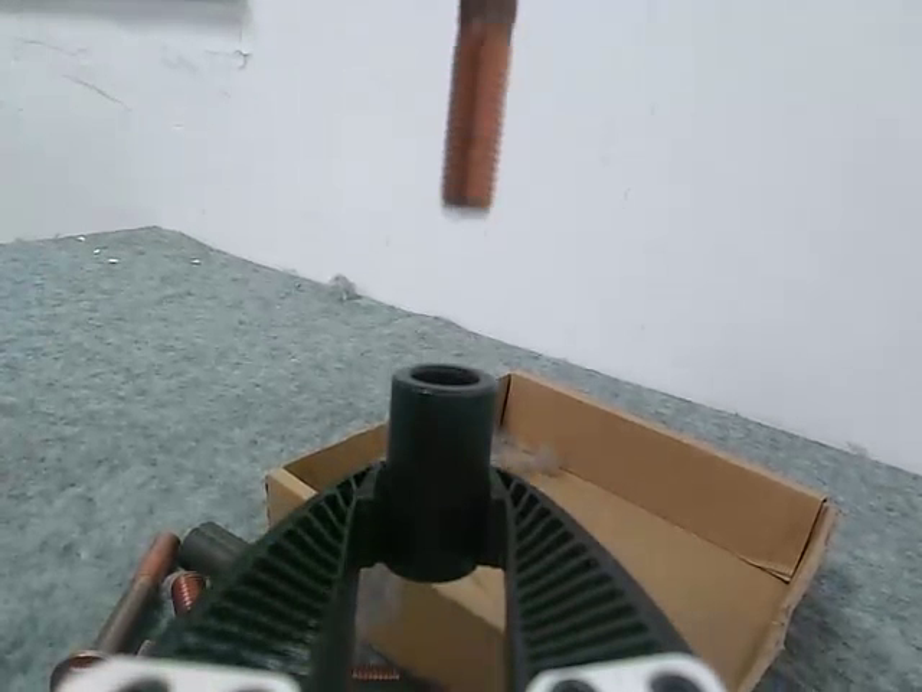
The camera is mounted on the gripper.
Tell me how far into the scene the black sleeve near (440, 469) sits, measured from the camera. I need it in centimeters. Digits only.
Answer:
10.7
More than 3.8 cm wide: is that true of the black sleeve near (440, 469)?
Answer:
Nope.
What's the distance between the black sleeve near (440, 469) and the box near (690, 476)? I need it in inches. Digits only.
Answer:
8.8
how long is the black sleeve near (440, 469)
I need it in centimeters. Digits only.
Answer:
3.8
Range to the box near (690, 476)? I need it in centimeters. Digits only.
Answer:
30.1
